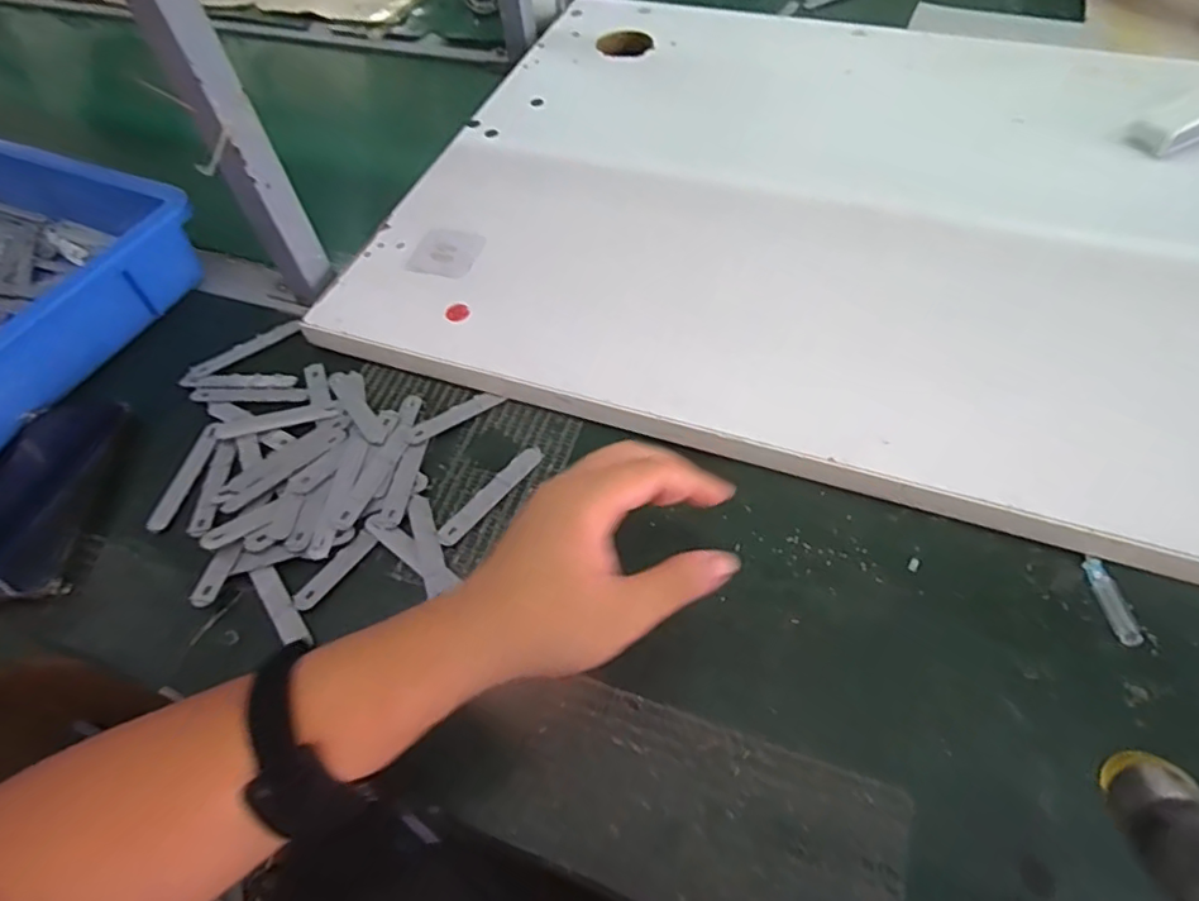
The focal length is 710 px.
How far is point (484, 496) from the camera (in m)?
0.49
